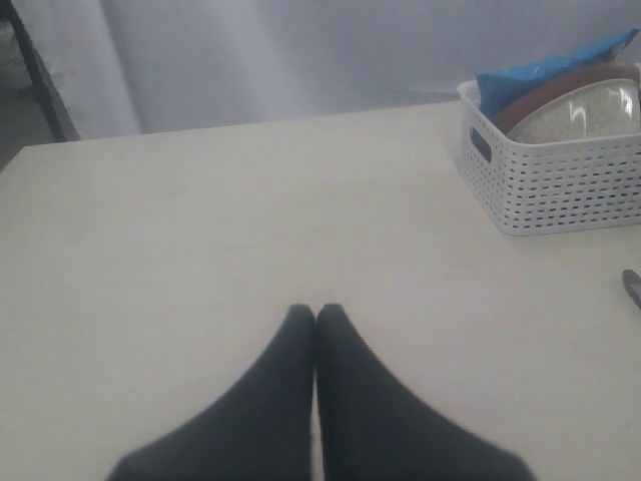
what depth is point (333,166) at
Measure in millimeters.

From the lens, point (333,166) is about 562 mm away.

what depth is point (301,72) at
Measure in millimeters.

From the lens, point (301,72) is about 887 mm away.

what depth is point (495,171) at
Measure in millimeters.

From the lens, point (495,171) is about 432 mm away.

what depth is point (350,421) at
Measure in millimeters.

From the lens, point (350,421) is about 67 mm away.

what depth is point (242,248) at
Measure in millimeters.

From the lens, point (242,248) is about 448 mm away.

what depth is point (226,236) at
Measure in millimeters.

From the lens, point (226,236) is about 464 mm away.

